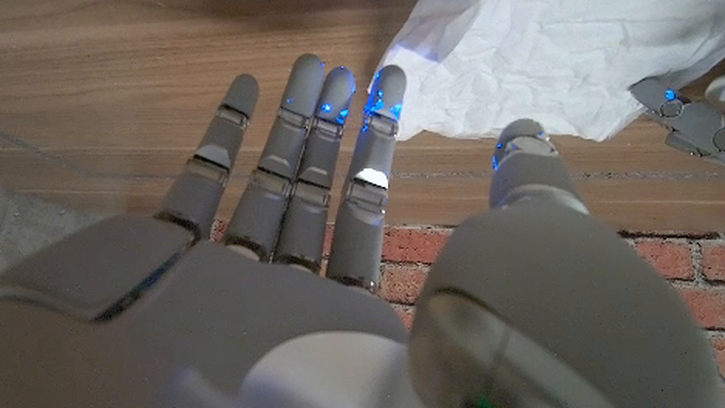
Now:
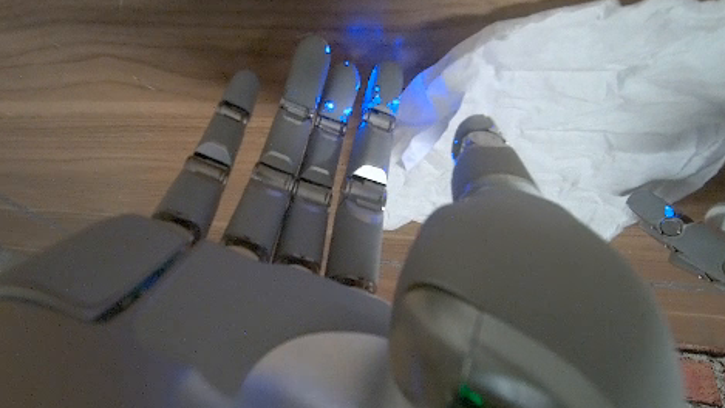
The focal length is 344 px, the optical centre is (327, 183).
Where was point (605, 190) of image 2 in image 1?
[614, 83]
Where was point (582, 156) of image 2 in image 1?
[597, 49]
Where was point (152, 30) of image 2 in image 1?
out of view
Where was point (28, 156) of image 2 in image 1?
[35, 92]
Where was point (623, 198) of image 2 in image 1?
[630, 90]
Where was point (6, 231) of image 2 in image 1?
[18, 173]
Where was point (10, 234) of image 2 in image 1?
[21, 176]
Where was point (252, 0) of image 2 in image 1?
out of view
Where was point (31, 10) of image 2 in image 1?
out of view
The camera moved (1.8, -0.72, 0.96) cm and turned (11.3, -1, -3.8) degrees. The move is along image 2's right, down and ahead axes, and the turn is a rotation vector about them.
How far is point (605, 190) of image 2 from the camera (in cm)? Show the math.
In image 1: (614, 83)
Lens distortion: small, but non-square pixels can throw off triangulation
Estimated depth ≈ 22.1 cm
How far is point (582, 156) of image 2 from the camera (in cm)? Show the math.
In image 1: (597, 49)
Lens distortion: small, but non-square pixels can throw off triangulation
Estimated depth ≈ 19.8 cm
